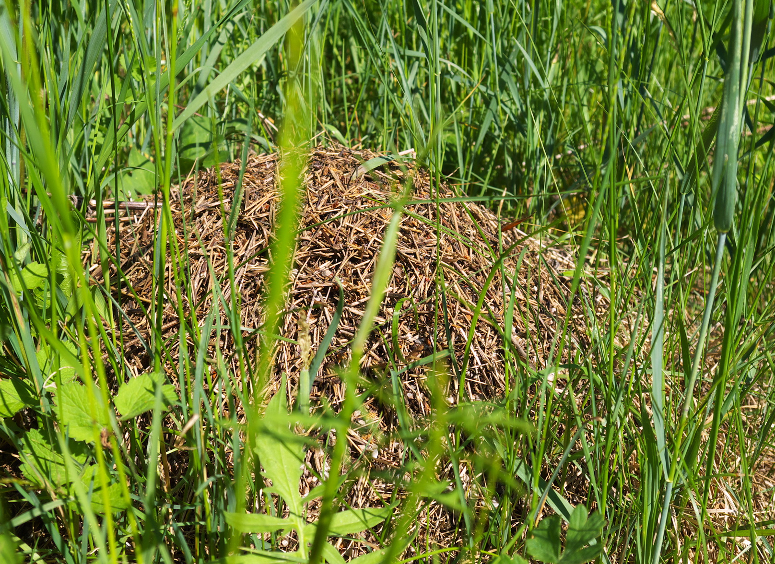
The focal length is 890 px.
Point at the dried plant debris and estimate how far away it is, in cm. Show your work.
Position in the image: (346, 252)
Edges: (94, 248), (586, 352)
Size in the image = √((586 - 94)² + (352 - 248)²) = 503 px
Actual size ≈ 50.0 cm
Depth = focal length · actual size / size in the image = 890 · 50.0 / 503 = 88.5 cm
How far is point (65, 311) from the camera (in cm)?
79.9
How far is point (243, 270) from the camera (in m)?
0.88
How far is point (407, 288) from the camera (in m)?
0.89
